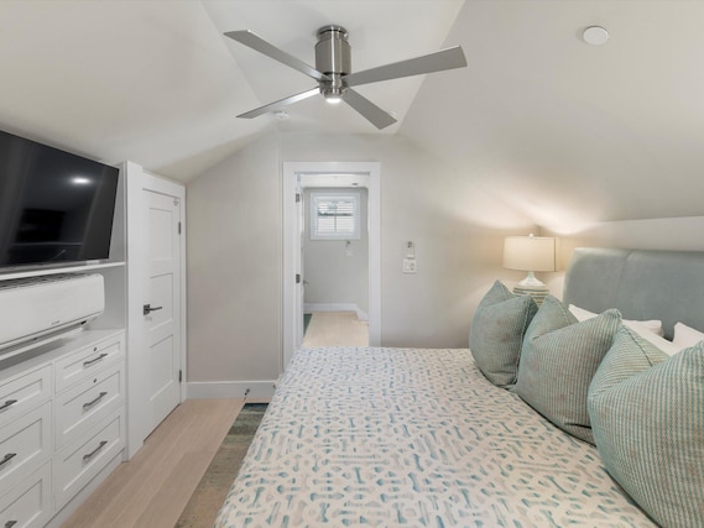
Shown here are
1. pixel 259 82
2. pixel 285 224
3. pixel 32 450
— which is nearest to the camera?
pixel 32 450

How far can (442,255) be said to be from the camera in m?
3.32

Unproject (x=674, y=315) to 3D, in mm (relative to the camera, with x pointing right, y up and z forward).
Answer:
(1568, -252, 1664)

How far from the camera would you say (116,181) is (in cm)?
217

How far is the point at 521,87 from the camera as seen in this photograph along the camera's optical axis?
172cm

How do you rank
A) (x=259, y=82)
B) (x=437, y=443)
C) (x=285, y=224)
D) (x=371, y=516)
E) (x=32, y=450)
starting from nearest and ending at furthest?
(x=371, y=516) < (x=437, y=443) < (x=32, y=450) < (x=259, y=82) < (x=285, y=224)

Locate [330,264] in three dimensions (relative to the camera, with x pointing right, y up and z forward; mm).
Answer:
(-410, 3, 6537)

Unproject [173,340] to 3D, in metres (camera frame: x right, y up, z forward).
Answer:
(-1.60, -0.69, 3.04)

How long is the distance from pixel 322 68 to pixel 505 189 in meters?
2.04

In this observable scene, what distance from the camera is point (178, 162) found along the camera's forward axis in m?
2.73

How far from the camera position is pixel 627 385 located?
1.03 m

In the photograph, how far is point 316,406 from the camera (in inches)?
61.6

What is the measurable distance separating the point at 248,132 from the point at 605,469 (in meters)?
3.09

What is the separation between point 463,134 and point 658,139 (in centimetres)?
125

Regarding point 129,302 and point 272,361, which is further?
point 272,361

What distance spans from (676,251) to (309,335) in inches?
165

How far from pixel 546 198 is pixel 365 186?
3.91m

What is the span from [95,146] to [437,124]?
7.57ft

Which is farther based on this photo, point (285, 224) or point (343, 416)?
point (285, 224)

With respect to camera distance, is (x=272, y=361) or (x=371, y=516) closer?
(x=371, y=516)

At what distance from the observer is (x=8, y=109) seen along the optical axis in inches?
57.4

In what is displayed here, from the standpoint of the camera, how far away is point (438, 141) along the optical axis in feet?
9.63

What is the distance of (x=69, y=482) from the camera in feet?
5.90
